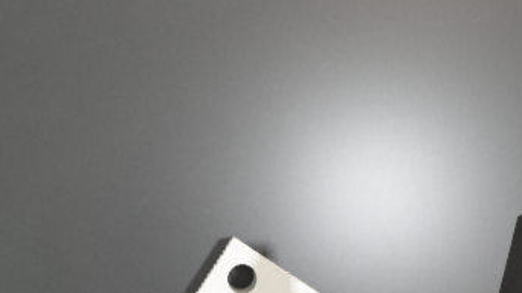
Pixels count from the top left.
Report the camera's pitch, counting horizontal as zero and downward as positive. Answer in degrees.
82 deg
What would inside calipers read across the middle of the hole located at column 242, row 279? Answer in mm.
11 mm
